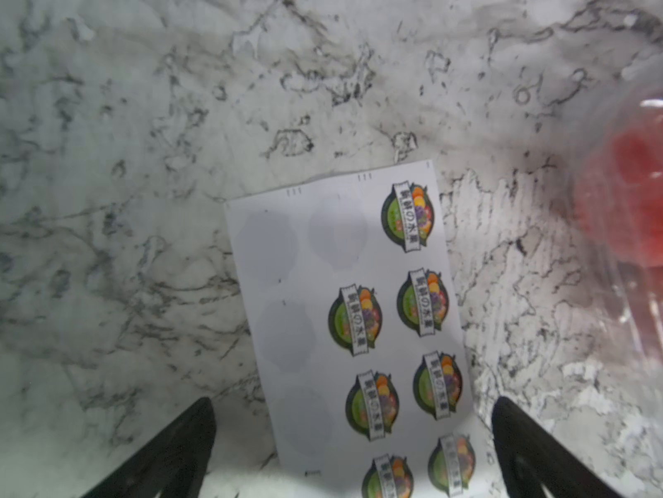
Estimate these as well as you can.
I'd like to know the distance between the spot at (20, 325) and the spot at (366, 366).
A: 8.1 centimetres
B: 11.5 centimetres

B

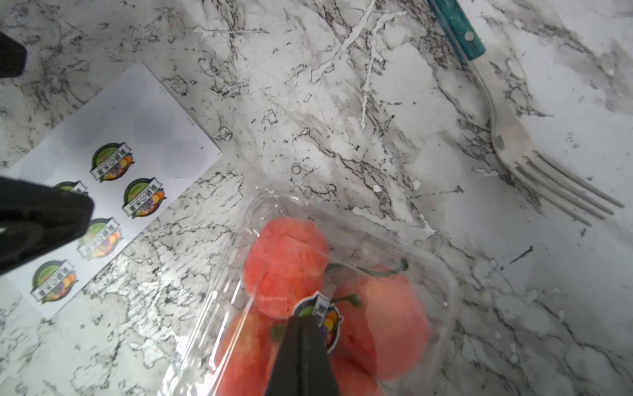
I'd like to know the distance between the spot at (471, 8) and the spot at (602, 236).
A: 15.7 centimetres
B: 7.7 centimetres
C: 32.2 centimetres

A

